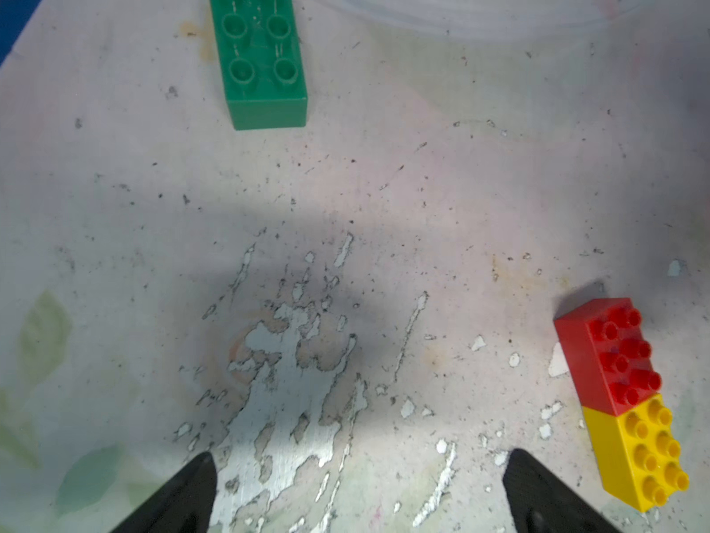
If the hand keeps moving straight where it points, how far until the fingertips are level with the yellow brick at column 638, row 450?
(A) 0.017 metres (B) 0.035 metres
B
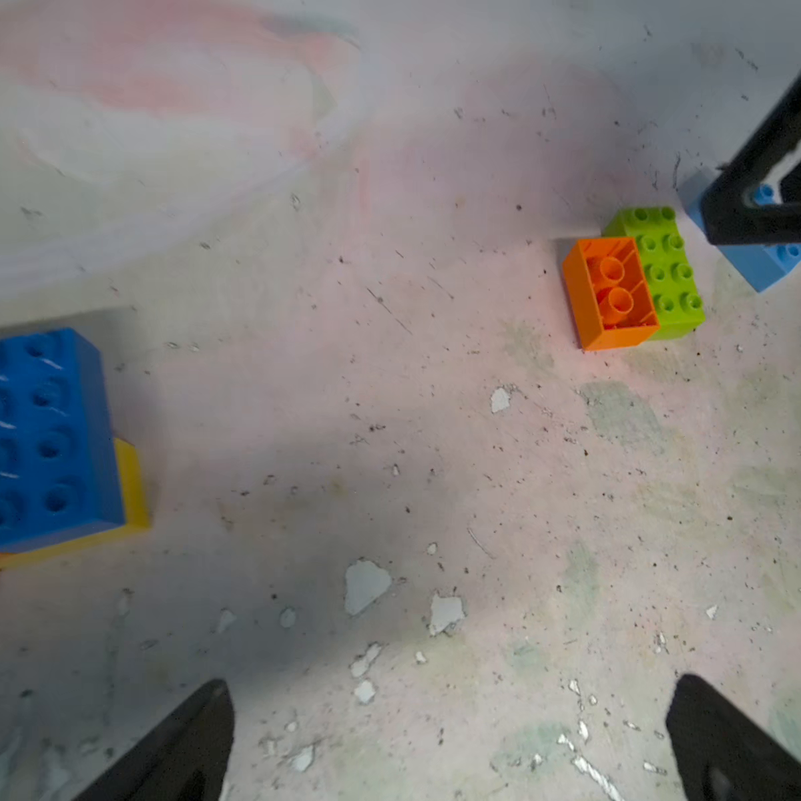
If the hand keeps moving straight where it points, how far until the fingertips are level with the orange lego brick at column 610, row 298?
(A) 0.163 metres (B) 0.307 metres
A
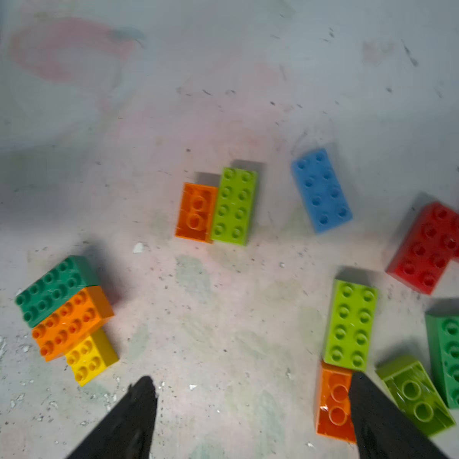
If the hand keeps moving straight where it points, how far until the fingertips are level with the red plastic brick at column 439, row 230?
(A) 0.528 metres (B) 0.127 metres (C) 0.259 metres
B
